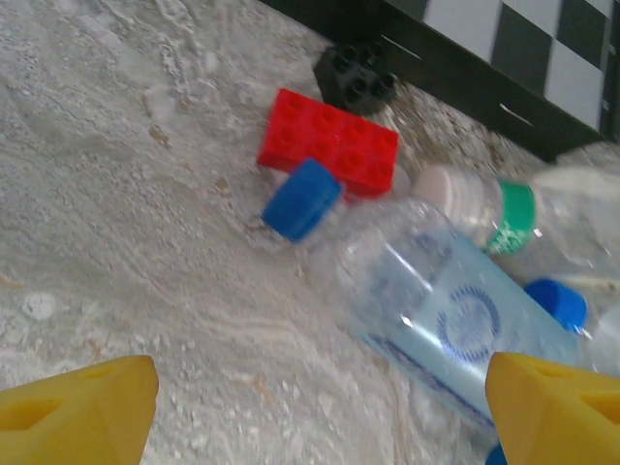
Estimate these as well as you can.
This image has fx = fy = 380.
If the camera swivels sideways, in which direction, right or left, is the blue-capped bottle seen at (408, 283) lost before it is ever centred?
left
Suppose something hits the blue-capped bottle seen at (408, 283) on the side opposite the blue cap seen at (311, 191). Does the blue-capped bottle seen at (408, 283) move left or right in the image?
left
